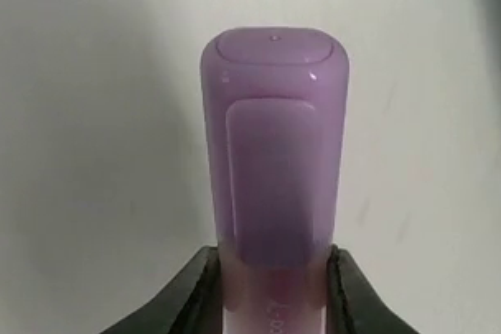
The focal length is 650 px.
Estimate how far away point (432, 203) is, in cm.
28.6
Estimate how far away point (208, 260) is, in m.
0.13
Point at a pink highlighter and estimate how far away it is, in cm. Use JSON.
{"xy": [274, 81], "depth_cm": 10.4}
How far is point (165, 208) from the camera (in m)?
0.26
